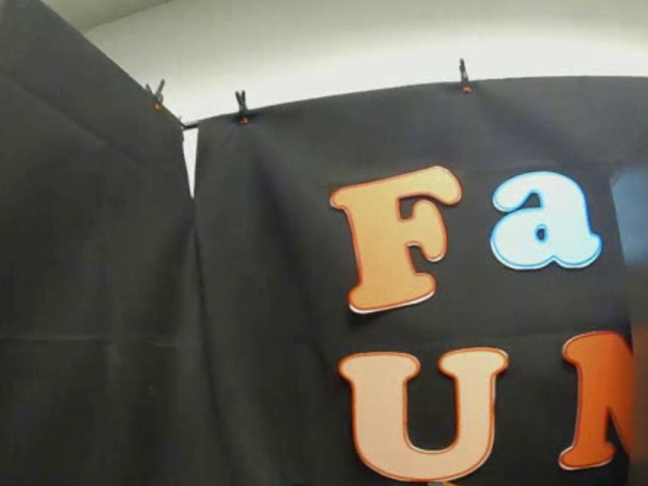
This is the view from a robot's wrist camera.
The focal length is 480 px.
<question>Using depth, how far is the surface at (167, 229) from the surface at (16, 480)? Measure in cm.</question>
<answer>roughly 67.0 centimetres</answer>
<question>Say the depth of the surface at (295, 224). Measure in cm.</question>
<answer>roughly 110.6 centimetres</answer>
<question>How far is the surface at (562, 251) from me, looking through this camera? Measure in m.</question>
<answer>roughly 0.902 metres</answer>
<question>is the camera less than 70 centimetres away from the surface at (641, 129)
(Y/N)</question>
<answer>N</answer>
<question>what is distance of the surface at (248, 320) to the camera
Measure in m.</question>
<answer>roughly 1.038 metres</answer>
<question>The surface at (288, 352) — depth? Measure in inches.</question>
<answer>roughly 40.0 inches</answer>
